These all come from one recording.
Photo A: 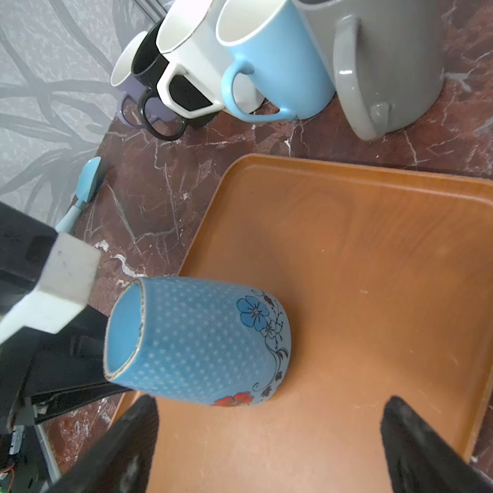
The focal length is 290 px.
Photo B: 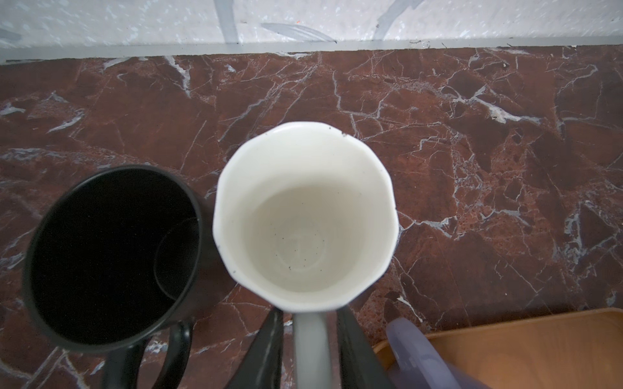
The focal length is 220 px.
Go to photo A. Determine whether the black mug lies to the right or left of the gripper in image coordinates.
left

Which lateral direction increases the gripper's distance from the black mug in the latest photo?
right

